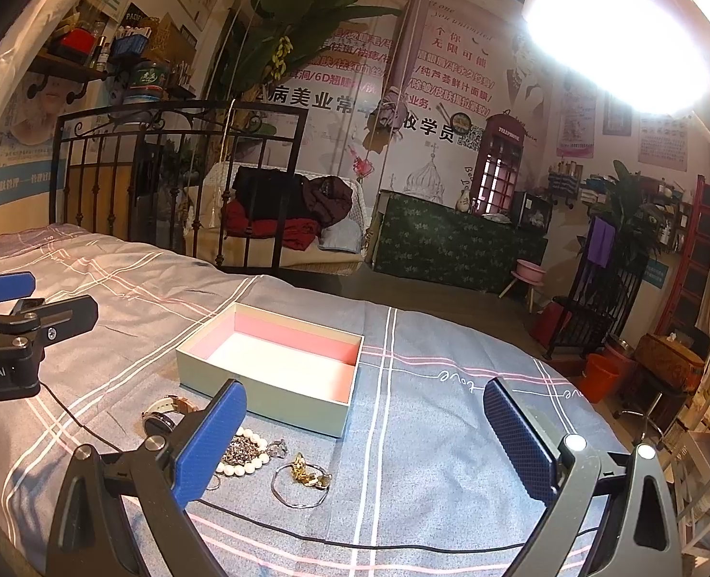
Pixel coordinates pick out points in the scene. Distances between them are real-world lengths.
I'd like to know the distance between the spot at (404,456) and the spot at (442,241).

2.58 metres

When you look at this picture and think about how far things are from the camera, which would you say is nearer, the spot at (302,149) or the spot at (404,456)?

the spot at (404,456)

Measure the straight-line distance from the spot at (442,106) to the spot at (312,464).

3.28 metres

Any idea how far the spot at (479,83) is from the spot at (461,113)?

0.50 metres

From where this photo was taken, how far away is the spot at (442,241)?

2.65 metres

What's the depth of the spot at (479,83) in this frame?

2.51 metres

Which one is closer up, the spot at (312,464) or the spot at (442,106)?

the spot at (312,464)

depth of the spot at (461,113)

2.63 metres

